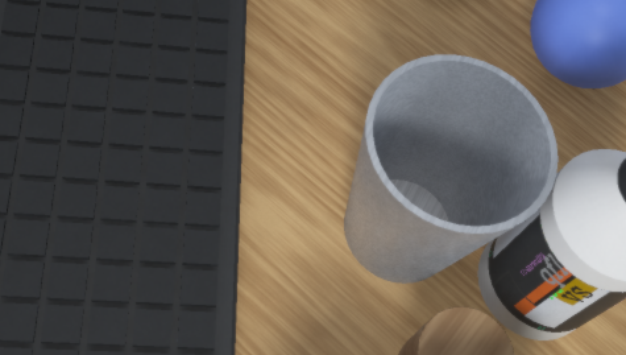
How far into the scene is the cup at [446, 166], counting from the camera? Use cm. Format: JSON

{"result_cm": 44.1}

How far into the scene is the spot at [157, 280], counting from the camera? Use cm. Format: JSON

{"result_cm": 40.4}

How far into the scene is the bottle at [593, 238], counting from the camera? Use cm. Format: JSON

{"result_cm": 35.7}

